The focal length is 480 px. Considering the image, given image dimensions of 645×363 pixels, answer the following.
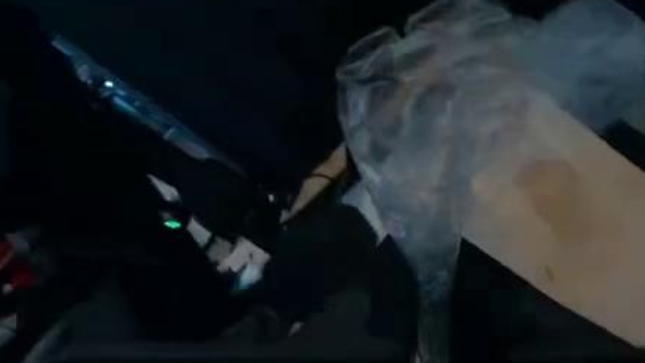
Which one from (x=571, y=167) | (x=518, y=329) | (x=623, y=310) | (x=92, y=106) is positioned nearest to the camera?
(x=518, y=329)

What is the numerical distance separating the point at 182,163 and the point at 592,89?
42.6cm

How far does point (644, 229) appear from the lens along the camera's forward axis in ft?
0.965

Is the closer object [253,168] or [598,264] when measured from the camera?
[598,264]

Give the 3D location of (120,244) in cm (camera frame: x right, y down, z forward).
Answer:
(-7.9, 2.4, 19.9)

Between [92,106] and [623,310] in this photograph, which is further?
[623,310]

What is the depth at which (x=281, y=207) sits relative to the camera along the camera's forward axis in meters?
0.640

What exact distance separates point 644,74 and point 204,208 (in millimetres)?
458

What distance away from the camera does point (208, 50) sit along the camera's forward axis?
59.0cm

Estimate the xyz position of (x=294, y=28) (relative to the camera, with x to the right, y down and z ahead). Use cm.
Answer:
(-3.3, -18.5, 57.7)

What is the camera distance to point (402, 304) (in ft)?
0.220

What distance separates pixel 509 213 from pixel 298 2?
0.349 meters

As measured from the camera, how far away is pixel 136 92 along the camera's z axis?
61.1 cm

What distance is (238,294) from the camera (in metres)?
0.221

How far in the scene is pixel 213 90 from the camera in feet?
1.992

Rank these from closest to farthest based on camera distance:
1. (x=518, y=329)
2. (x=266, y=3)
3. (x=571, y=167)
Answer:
(x=518, y=329) < (x=571, y=167) < (x=266, y=3)

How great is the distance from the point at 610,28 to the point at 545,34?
0.234ft

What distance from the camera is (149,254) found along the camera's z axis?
0.203m

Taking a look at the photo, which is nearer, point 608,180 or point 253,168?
point 608,180

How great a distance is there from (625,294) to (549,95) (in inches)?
8.65

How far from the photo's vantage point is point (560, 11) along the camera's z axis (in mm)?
478

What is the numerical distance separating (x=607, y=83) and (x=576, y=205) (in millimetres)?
124

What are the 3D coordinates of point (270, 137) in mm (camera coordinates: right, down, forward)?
(-65, -57, 630)
